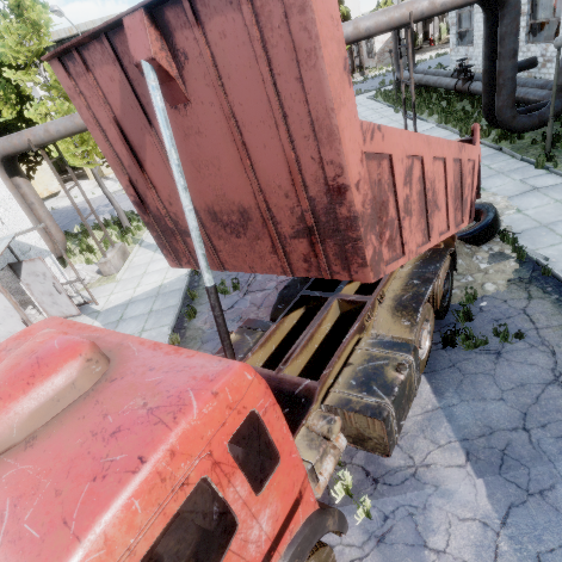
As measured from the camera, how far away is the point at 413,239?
481cm

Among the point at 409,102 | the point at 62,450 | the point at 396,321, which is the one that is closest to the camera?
the point at 62,450

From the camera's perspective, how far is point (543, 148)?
44.9 feet

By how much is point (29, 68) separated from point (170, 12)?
54.2 feet

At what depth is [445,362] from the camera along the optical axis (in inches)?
268

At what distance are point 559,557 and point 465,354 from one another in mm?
3345

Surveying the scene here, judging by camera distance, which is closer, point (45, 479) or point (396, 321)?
point (45, 479)

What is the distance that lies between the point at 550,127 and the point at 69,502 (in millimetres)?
15498

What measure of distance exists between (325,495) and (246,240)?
383cm

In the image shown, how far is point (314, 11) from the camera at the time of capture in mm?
2639

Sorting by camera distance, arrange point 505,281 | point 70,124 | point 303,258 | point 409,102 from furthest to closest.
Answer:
point 409,102 → point 70,124 → point 505,281 → point 303,258

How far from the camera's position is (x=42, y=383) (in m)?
2.49

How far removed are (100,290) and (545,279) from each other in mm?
13638

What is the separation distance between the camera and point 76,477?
6.57ft

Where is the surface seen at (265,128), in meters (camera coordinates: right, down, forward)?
(-0.13, -1.29, 3.39)

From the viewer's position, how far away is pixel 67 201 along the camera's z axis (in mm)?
31851

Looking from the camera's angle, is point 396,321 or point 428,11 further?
point 428,11

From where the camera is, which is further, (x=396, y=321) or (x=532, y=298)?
(x=532, y=298)

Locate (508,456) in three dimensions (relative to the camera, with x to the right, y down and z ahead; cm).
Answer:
(317, 245, 508)

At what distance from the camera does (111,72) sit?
12.7 ft

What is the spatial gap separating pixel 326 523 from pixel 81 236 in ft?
67.2

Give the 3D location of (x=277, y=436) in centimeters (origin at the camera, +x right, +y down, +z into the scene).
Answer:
(-3, 119, 280)

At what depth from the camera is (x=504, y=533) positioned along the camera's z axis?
431 centimetres
